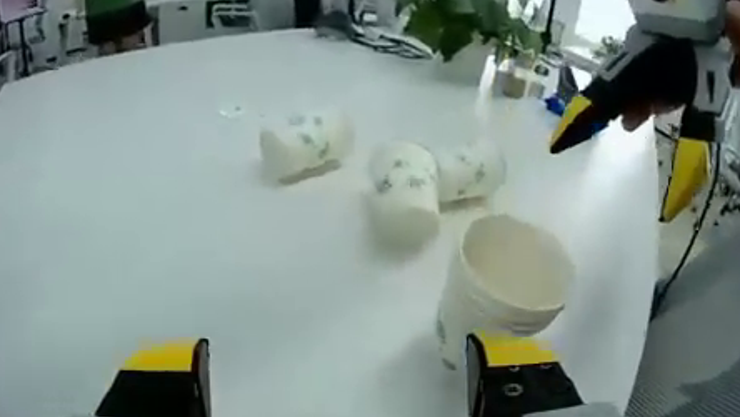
Before I do anything, I need to know how wide the white paper cup located at (309, 142) is. Round it. Looks like 6 cm.
Please, the length of the white paper cup located at (309, 142)? Round it. My estimate is 11 cm.
Compare the depth of the white paper cup located at (309, 142) and the potted plant located at (460, 17). Which is farther? The potted plant lies farther out.
